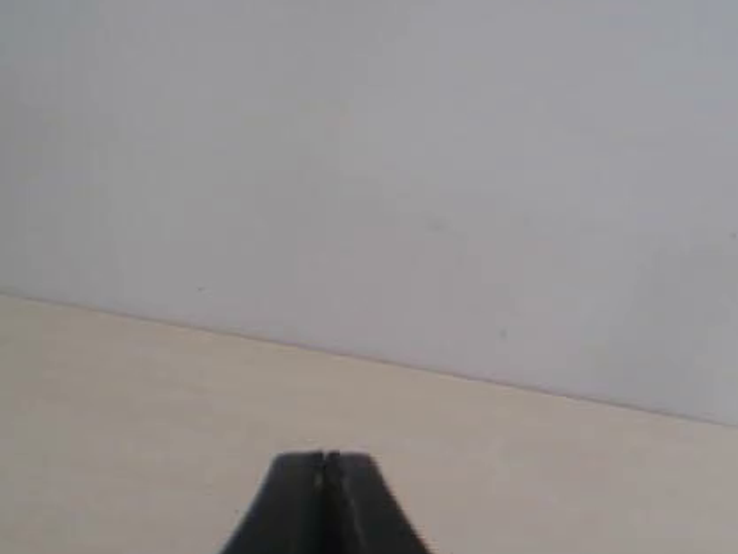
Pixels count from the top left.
point 209,413 distance to camera: 57.5 centimeters
real distance point 223,89 to point 68,312: 21.3 centimeters
point 696,225 depth: 68.4 centimeters
distance from camera to point 514,248: 68.0 centimeters
distance from camera to point 223,89: 60.7 centimeters
distance from point 514,248 to point 209,413: 26.7 centimeters
